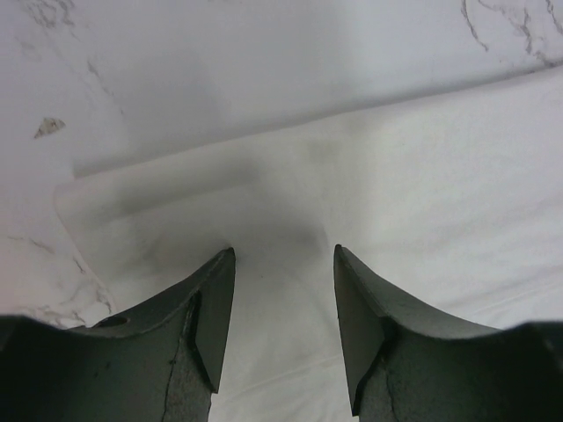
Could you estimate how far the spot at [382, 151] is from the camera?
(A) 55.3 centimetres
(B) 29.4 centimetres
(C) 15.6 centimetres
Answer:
C
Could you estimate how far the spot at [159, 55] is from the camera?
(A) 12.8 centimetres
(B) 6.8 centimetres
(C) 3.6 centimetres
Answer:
A
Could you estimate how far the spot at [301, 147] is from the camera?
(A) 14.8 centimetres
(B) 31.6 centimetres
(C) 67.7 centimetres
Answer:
A
